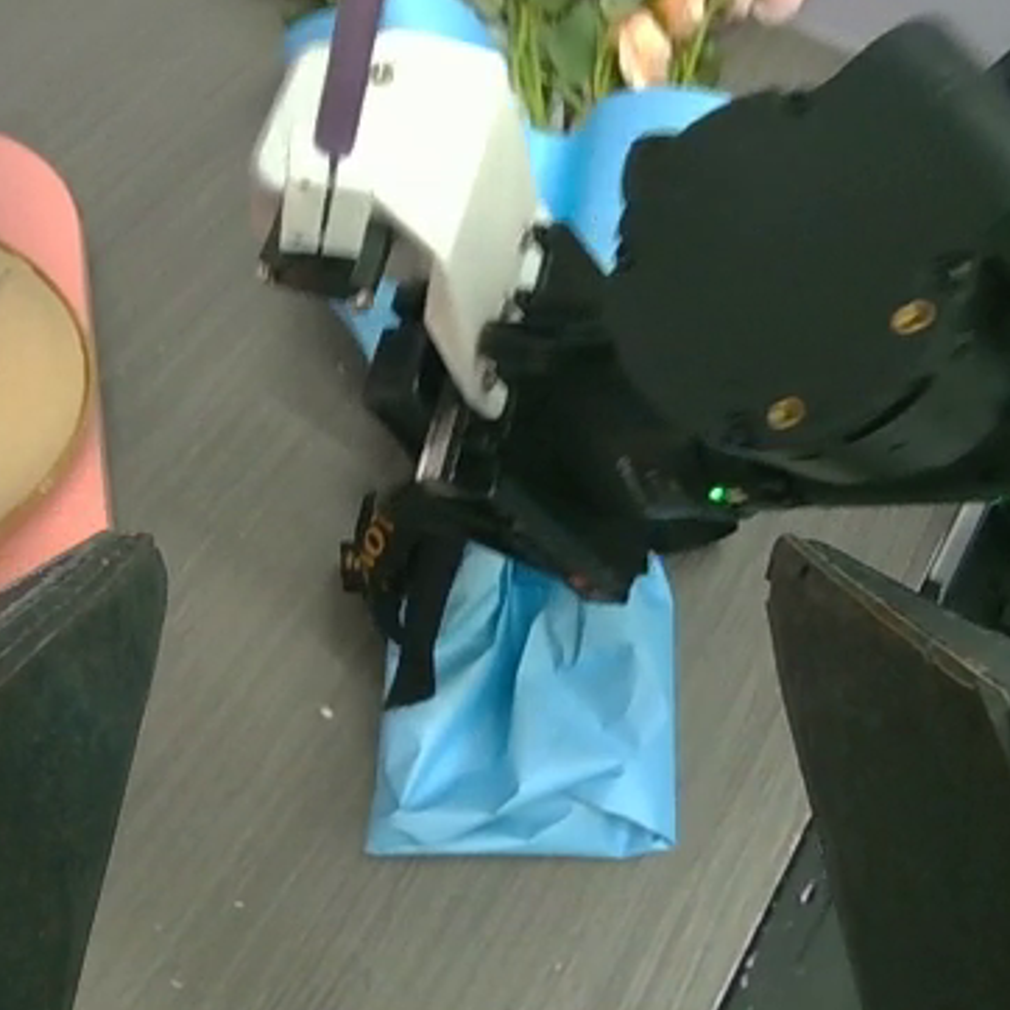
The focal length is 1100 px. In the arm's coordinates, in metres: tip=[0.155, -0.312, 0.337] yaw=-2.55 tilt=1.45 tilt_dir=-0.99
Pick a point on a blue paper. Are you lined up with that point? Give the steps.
Blue paper: pixel (537, 749)
Going straight down, the gripper lands at: (442, 926)
Error right in the image ≈ 0.035 m
Error up in the image ≈ 0.054 m
Image right, in the arm's axes = (cos(yaw), sin(yaw)) = (cos(-2.55), sin(-2.55)) = (-0.830, -0.558)
Image up, in the arm's axes = (-sin(yaw), cos(yaw)) = (0.558, -0.830)
Move = error right · image right + error up · image up = 0.035 · (-0.830, -0.558) + 0.054 · (0.558, -0.830) = (0.001, -0.064) m
Target = tip + move = (0.155, -0.312) + (0.001, -0.064) = (0.156, -0.376) m
Length of the move = √(0.001² + (-0.064)²) = 0.064 m
Lined up (within 0.02 m)? 0.064 ≥ 0.02, so no
